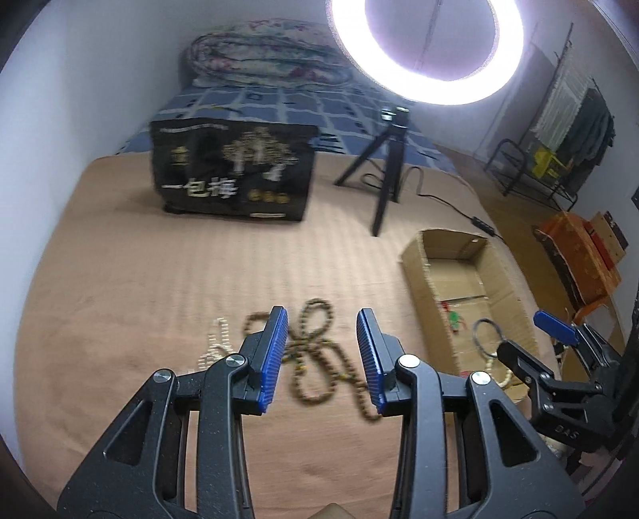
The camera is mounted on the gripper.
Taking depth into account, point (215, 184) and point (414, 177) are 17.5 in apart.
Compared with point (340, 363), point (236, 86) is farther from the lens by 21.8 in.
The camera is separated from point (414, 177) by 21.4 in.
